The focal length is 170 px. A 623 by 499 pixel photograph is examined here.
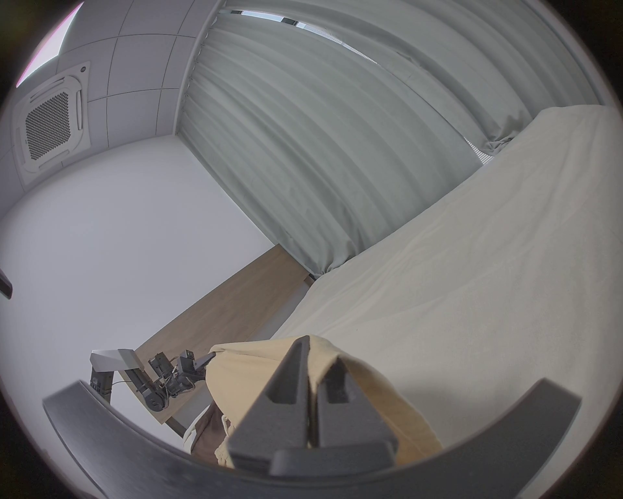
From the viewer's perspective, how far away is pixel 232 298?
3.429 feet

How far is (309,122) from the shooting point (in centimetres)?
88.1

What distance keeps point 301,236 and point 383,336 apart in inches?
43.70

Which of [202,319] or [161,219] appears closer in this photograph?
[202,319]

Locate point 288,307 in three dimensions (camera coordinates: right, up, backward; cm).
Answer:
(-16.8, -43.2, -123.6)

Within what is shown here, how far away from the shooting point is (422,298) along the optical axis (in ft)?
1.105

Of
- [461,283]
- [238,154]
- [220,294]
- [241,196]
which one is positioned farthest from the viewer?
[241,196]

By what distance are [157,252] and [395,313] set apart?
1437 millimetres

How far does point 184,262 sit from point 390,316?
1.294 m

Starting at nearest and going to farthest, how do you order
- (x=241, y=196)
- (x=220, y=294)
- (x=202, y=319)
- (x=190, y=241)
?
(x=202, y=319) → (x=220, y=294) → (x=190, y=241) → (x=241, y=196)

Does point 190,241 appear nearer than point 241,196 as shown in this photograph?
Yes

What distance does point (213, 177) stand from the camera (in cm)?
153.5

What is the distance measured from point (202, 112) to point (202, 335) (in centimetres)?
197.4

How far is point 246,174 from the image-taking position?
1.330m

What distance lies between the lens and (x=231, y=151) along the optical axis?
1.279 m

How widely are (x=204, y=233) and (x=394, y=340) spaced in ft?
4.728

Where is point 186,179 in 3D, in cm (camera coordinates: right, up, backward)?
(-124.4, 69.8, -136.0)

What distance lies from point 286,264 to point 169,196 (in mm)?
1243

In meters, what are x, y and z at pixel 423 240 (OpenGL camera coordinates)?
(0.416, 0.034, -0.551)

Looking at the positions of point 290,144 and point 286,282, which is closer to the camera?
point 290,144

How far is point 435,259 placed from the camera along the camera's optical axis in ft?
1.327

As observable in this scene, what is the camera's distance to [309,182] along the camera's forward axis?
1095mm

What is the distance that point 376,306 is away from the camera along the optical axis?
467 millimetres
